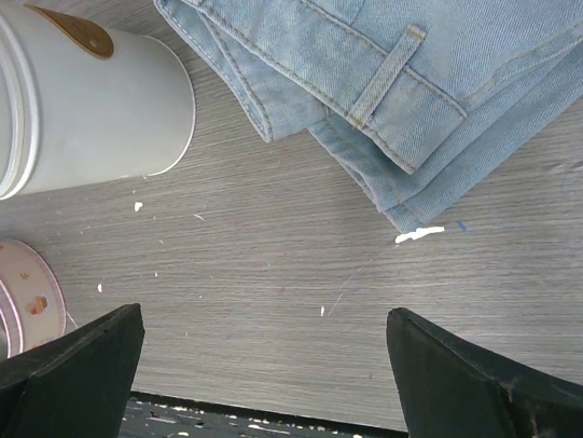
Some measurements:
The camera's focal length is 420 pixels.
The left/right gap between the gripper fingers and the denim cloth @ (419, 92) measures 8 centimeters to the right.
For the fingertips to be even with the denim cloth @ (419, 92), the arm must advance 13 centimeters.
